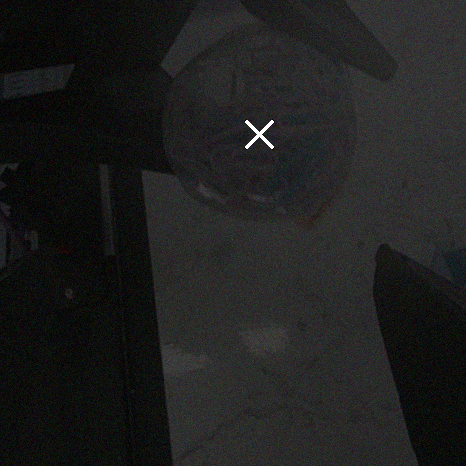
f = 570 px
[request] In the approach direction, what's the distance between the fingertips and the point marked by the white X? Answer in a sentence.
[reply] Depth-wise, along the approach, the point marked by the white X lies in front of the fingers by 1.7 inches.
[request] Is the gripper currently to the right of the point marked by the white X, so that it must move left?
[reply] No
